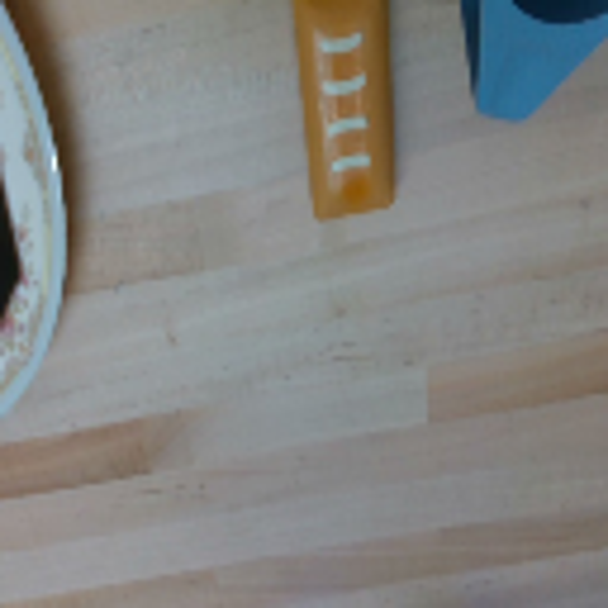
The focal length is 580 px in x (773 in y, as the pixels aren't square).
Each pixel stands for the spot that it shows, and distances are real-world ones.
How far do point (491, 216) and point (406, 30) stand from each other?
9.6cm

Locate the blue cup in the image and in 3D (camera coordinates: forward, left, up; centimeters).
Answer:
(534, 54), at (22.8, -8.8, 7.1)

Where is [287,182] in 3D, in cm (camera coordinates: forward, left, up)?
(33.6, 1.0, 5.1)

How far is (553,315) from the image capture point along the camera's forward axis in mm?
369

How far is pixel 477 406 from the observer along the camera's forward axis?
1.284 ft

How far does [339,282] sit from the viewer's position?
14.11 inches

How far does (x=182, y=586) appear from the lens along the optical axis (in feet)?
1.456

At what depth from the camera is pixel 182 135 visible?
1.066 feet

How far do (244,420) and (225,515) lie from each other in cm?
6.3

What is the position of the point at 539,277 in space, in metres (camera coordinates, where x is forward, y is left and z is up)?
(0.359, -0.143, 0.011)

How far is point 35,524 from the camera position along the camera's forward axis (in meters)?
0.421

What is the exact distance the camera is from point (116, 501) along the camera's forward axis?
414 mm

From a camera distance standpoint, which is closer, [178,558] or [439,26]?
[439,26]

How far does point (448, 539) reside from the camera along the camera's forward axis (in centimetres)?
43.0

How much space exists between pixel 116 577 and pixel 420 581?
22.7 cm

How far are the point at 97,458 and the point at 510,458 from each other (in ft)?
0.927
